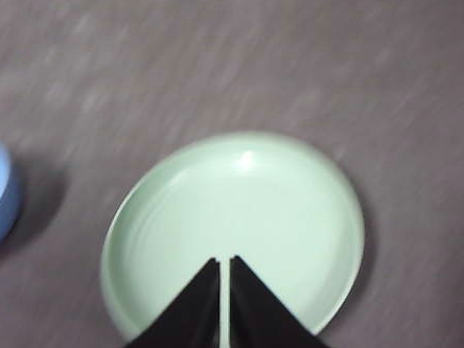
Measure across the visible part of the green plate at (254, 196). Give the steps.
Actual size ≈ 20.1 cm
Edge pixels: (106, 237), (362, 230)
Size in the image = sqrt((362 - 106)^2 + (237 - 230)^2) = 256 px
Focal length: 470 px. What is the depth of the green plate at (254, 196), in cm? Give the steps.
Depth = focal length * actual size / size in the image = 470 * 20.1 / 256 = 36.9 cm
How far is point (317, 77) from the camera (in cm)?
47.9
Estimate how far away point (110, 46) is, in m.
0.61
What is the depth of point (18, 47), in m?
0.66
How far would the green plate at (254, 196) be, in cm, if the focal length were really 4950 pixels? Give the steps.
Depth = focal length * actual size / size in the image = 4950 * 20.1 / 256 = 388.7 cm
